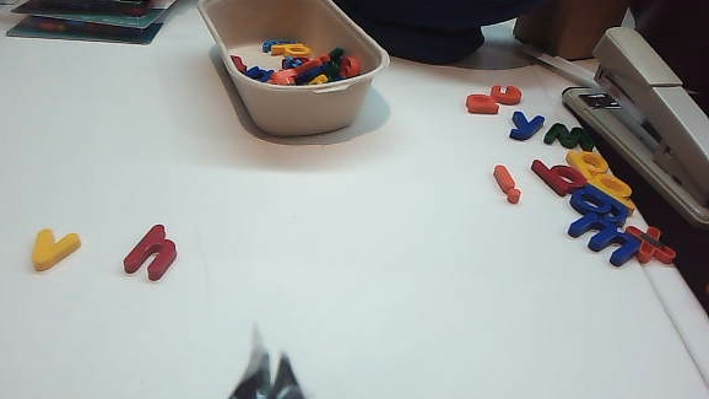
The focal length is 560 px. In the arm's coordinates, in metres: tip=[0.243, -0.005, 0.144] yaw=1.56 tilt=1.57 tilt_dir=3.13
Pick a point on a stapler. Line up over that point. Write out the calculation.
Stapler: at (654, 131)
Where the gripper would land: below the picture
Gap right in the picture ≈ 0.230 m
Gap up in the picture ≈ 0.274 m
Picture right, in the arm's axes = (cos(yaw), sin(yaw)) = (cos(1.56), sin(1.56)) = (0.011, 1.000)
Picture up, in the arm's axes = (-sin(yaw), cos(yaw)) = (-1.000, 0.011)
Move = gap right · picture right + gap up · picture up = 0.230 · (0.011, 1.000) + 0.274 · (-1.000, 0.011) = (-0.271, 0.233) m
New position = tip + move = (0.243, -0.005) + (-0.271, 0.233) = (-0.028, 0.228) m
Length of the move = √((-0.271)² + 0.233²) = 0.357 m
Lined up before the move (within 0.02 m)? 0.357 ≥ 0.02, so no
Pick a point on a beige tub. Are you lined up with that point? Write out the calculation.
Beige tub: at (293, 112)
Where the gripper would land: below the picture
Gap right in the picture ≈ -0.014 m
Gap up in the picture ≈ 0.263 m
Picture right, in the arm's axes = (cos(yaw), sin(yaw)) = (cos(1.56), sin(1.56)) = (0.011, 1.000)
Picture up, in the arm's axes = (-sin(yaw), cos(yaw)) = (-1.000, 0.011)
Move = gap right · picture right + gap up · picture up = -0.014 · (0.011, 1.000) + 0.263 · (-1.000, 0.011) = (-0.263, -0.011) m
New position = tip + move = (0.243, -0.005) + (-0.263, -0.011) = (-0.020, -0.016) m
Length of the move = √((-0.263)² + (-0.011)²) = 0.263 m
Lined up (within 0.02 m)? 0.263 ≥ 0.02, so no
